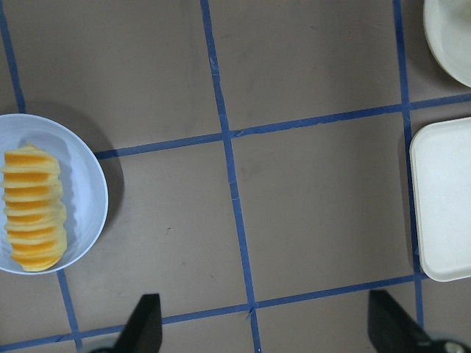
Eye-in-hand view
If I want the fingers aimed exactly at the plate located at (87, 191), how do I shift them without going forward in cm? A rough figure will do. 21 centimeters left, then 1 centimeter up.
What lateral correction lines the TCP up with the bread located at (31, 210) in cm? A rough figure will do. 25 centimeters left.
fingertips to the bread located at (31, 210), forward component along the gripper's pointing direction only in cm? A rough figure will do. 24 centimeters.
Could you estimate how far the plate located at (87, 191) is from the camera in cm? A rough figure will do. 44 centimeters.
